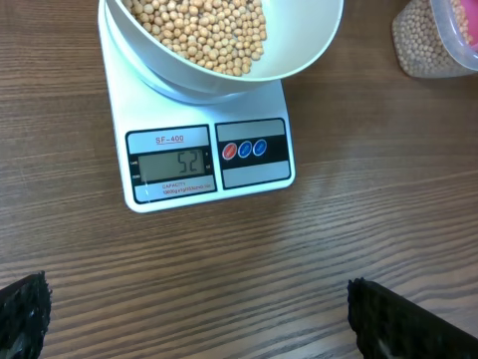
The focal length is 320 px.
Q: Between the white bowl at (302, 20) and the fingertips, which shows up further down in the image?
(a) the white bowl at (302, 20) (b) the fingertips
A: b
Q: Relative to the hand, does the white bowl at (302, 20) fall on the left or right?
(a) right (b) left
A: a
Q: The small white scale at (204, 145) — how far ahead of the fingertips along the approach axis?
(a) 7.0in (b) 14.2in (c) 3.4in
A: a
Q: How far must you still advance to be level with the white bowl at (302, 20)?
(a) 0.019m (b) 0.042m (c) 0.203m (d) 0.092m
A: c
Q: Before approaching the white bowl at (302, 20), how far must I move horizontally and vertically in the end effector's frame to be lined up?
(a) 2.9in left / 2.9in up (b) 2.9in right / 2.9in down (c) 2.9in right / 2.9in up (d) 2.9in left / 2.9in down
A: c
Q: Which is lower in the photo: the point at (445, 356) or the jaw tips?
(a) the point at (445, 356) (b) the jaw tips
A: a
